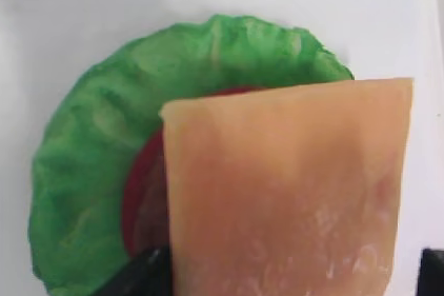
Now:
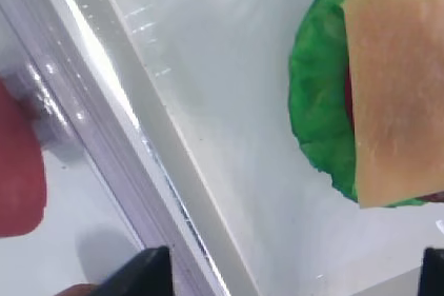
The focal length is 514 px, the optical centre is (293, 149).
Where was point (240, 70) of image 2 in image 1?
out of view
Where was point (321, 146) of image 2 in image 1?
[81, 290]
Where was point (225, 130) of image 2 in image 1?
out of view
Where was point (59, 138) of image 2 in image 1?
out of view
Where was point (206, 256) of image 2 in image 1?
out of view
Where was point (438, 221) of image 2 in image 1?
out of view
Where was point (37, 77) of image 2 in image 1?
out of view
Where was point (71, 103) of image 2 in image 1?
out of view
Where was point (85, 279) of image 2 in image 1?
out of view
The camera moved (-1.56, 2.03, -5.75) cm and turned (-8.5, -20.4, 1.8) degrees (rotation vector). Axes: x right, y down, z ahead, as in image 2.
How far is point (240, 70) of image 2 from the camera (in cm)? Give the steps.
Same point in image 1: out of view, so can't triangulate
Depth by eye ~ 23.6 cm
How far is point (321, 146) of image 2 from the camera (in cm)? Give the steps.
Same point in image 1: (81, 290)
Lens distortion: small
With the camera's turn undone = (81, 290) rotated by (8.5, 20.4, -1.8) degrees = (281, 206)
Parallax in y = 206 - 146 = 60 px
Pixels from centre = 206 - 149 = 57 px
Depth = (focal length * move down - pixels from centre * move ahead) / parallax = (514 * 2.03 - 57 * (-5.75)) / 60 = (1043.42 - (-327.75)) / 60 = 1371.17 / 60 = 22.9 cm
